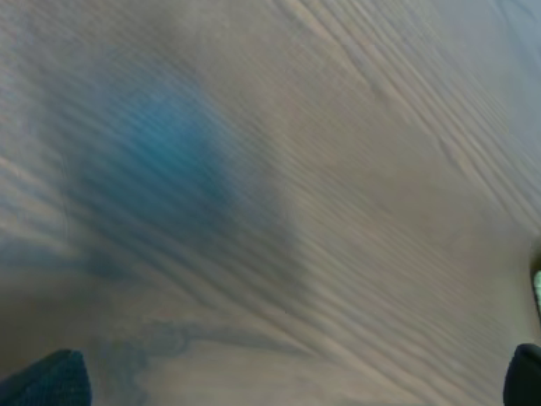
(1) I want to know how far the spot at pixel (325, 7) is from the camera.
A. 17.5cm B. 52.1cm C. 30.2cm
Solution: C
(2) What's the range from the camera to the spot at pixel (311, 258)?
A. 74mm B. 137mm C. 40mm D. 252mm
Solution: D
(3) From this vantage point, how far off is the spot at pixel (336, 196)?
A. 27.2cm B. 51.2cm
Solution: A
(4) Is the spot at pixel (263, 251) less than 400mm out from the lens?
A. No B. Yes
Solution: B
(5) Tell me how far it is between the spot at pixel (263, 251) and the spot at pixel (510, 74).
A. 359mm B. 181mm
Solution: A
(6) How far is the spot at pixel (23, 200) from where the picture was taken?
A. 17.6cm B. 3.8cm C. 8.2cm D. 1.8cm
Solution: A
